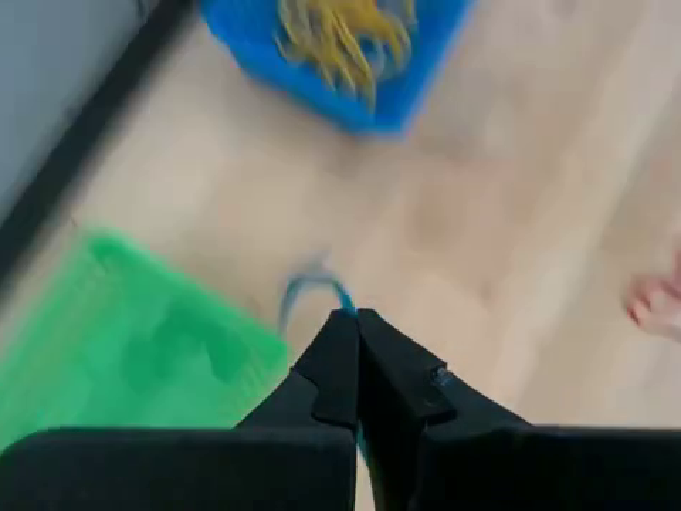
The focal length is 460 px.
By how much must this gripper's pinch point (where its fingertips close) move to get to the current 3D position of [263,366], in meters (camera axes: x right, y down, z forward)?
(-0.047, 0.043, 0.147)

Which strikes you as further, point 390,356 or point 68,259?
point 68,259

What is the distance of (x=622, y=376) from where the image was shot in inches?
12.61

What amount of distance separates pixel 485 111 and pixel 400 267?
0.397 ft

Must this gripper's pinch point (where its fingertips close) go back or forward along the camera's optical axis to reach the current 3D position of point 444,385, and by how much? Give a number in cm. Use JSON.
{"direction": "back", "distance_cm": 4.0}

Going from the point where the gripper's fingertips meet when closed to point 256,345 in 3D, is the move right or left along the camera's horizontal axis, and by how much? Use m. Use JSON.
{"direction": "left", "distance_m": 0.051}

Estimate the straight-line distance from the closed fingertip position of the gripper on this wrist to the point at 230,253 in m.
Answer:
0.18

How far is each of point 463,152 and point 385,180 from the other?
5.8 cm

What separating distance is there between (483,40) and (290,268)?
0.664 ft

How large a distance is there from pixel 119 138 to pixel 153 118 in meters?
0.02

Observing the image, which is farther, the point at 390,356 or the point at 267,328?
the point at 267,328

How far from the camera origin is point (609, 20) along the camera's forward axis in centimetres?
33.8

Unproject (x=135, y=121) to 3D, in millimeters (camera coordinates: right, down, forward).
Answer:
(-121, -79, 264)

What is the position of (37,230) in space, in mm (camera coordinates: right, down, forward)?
(-169, -14, 245)

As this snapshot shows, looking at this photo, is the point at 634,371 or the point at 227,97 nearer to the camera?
the point at 227,97

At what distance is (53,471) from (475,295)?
29.0 centimetres

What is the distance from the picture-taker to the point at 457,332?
0.975ft

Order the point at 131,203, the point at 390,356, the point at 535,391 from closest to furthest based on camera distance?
1. the point at 390,356
2. the point at 131,203
3. the point at 535,391

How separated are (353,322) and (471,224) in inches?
8.83

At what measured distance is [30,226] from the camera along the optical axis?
0.781ft

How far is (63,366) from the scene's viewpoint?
0.786ft

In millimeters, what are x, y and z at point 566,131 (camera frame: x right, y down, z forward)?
(155, -85, 325)

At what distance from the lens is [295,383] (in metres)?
0.07

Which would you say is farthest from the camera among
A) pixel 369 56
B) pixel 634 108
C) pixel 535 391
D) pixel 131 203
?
pixel 634 108

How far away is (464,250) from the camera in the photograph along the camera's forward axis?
302mm

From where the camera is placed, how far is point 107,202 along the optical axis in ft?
0.84

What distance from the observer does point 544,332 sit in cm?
31.0
